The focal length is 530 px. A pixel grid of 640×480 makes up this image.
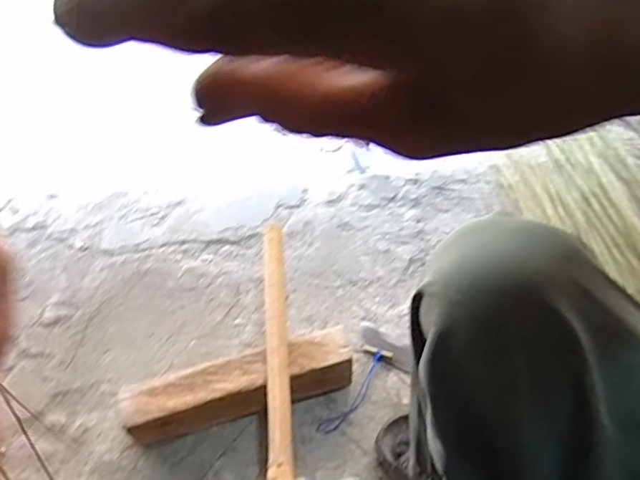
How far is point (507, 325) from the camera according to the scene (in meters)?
0.273

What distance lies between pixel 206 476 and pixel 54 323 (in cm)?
36.6

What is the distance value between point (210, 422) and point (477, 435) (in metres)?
0.490

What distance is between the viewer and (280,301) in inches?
28.11

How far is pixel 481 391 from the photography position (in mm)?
281

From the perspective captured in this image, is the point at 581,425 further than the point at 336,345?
No

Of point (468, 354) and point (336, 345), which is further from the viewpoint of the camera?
point (336, 345)

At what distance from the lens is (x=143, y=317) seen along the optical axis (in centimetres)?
85.4

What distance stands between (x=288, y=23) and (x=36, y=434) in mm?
824

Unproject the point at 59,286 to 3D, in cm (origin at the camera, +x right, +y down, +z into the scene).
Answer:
(-43.4, 7.7, 87.8)

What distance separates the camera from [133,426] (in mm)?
677

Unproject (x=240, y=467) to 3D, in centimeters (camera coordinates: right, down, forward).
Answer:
(-10.6, 30.3, 70.4)

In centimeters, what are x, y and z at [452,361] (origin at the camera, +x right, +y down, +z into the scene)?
(7.0, 6.5, 28.1)

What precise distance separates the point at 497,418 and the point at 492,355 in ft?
0.125

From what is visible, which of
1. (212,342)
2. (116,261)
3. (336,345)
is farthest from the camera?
(116,261)

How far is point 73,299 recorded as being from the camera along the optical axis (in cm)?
87.2

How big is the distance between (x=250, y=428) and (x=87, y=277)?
39.6 centimetres

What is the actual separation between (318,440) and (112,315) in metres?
0.400

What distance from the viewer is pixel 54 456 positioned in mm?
717

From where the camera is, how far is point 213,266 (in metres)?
0.900

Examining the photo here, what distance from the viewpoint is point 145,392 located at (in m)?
0.691

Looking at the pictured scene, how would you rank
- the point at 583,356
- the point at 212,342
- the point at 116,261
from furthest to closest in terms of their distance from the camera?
the point at 116,261, the point at 212,342, the point at 583,356

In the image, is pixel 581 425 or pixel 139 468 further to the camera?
pixel 139 468
